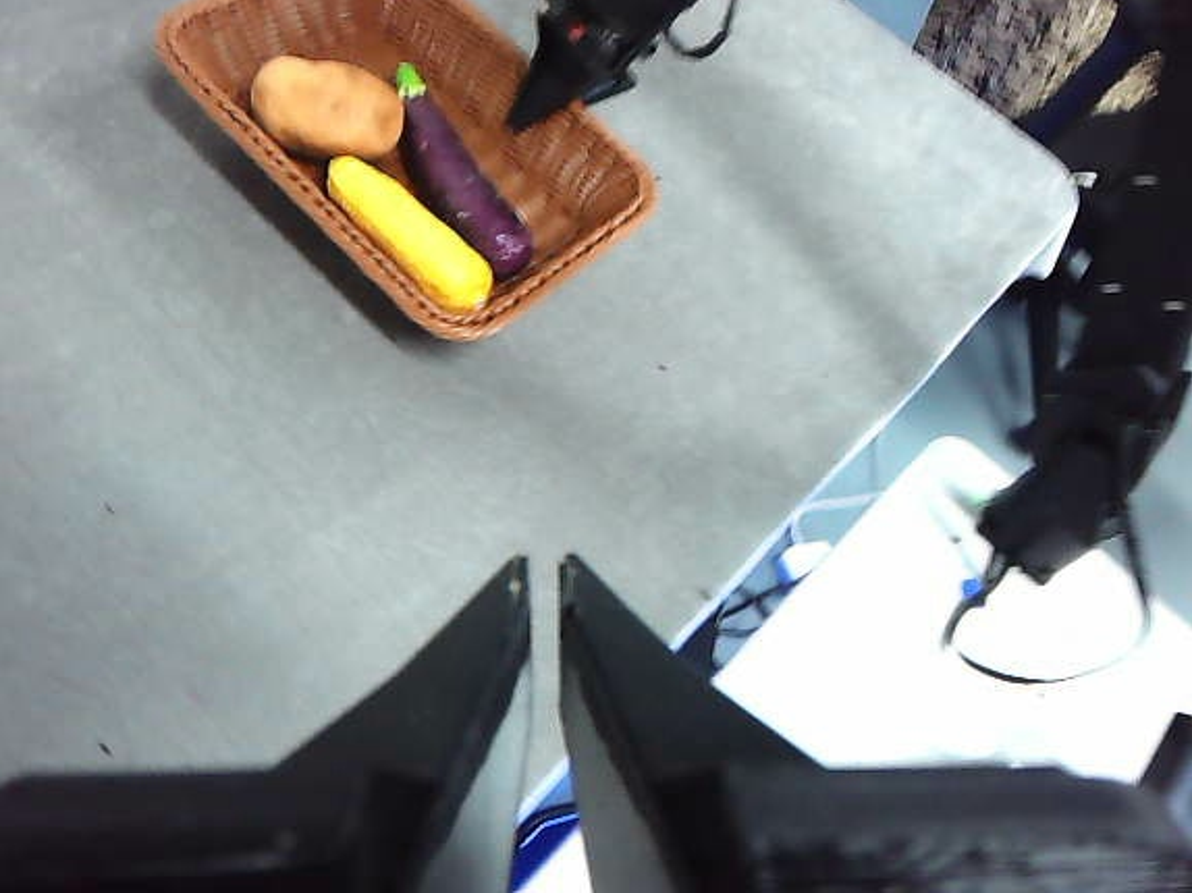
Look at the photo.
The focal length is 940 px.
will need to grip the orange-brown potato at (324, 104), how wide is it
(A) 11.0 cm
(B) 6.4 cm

(B) 6.4 cm

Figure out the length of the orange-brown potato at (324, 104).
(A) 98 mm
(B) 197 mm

(A) 98 mm

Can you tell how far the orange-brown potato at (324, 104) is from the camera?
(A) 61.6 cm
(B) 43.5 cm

(A) 61.6 cm

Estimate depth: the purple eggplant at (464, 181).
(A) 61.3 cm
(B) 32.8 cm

(A) 61.3 cm

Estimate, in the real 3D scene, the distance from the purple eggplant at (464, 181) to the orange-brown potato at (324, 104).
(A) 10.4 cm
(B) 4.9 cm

(A) 10.4 cm

